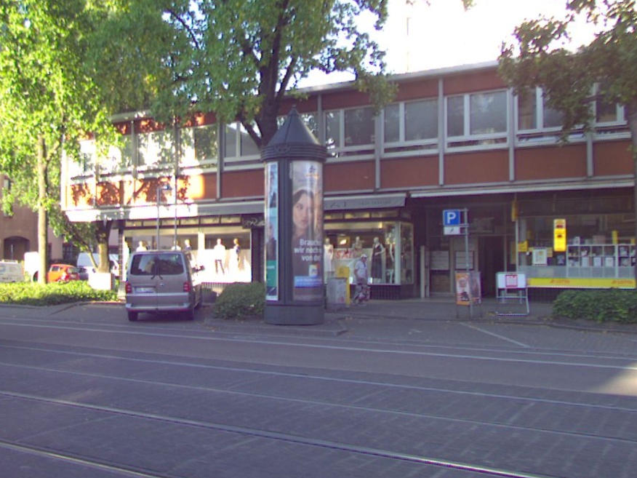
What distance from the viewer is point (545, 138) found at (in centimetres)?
2941

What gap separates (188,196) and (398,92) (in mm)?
10374

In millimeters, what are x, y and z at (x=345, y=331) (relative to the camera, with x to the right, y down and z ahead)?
(556, 2086, 17206)

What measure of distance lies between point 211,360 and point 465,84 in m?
18.1

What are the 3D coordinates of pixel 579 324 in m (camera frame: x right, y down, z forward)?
(6.24, 2.05, 19.31)

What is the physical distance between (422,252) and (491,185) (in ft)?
20.1

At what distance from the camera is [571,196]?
87.7 ft

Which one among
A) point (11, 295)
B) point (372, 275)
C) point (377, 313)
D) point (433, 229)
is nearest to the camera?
point (11, 295)

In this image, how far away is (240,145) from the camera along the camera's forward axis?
29.8 metres

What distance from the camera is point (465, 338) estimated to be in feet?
55.4

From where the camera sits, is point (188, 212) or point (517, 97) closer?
point (517, 97)

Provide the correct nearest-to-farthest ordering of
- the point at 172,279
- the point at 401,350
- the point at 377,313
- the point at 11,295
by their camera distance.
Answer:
1. the point at 11,295
2. the point at 401,350
3. the point at 172,279
4. the point at 377,313

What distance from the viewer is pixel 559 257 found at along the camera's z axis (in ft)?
87.9

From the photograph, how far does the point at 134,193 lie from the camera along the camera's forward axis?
31562 mm

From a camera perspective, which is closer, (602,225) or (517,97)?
(517,97)

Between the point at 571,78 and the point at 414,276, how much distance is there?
13.2 metres

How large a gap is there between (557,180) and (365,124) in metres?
6.80

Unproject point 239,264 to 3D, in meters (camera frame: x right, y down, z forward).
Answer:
(-3.59, 1.11, 32.58)

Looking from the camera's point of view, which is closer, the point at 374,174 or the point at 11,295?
the point at 11,295

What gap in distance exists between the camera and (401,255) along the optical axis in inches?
1141

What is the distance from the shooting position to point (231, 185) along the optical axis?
29.7m

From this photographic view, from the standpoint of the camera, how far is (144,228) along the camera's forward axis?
3359cm

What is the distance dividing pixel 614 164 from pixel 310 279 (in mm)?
11541
